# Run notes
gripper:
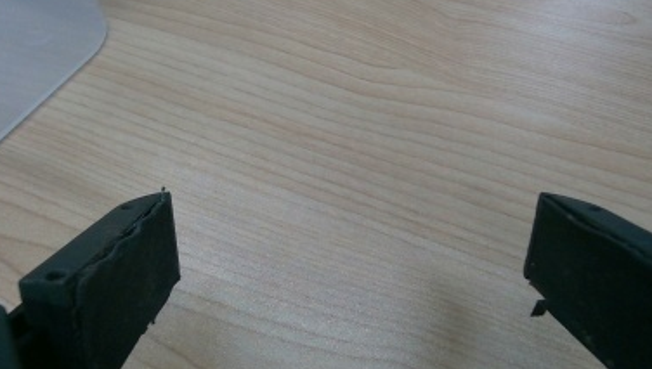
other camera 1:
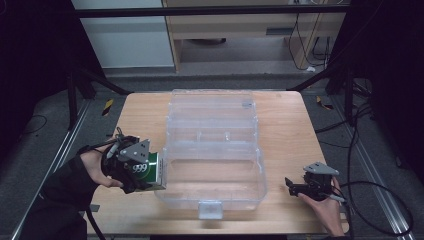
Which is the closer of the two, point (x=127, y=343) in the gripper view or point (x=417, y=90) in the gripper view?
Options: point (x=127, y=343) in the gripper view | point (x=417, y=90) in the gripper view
point (x=127, y=343) in the gripper view
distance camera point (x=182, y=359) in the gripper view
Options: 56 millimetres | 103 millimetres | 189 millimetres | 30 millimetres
103 millimetres
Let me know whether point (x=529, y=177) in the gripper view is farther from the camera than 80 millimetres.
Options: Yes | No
Yes
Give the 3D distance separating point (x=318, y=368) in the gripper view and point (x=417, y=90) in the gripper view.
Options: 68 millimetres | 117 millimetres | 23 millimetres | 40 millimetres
117 millimetres
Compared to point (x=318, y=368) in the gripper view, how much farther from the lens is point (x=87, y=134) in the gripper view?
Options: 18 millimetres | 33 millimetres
33 millimetres
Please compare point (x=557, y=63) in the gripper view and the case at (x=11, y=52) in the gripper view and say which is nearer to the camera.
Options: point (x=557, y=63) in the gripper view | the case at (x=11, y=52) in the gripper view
the case at (x=11, y=52) in the gripper view
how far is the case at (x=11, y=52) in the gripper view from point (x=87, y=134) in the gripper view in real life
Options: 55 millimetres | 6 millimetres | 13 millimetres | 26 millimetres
55 millimetres
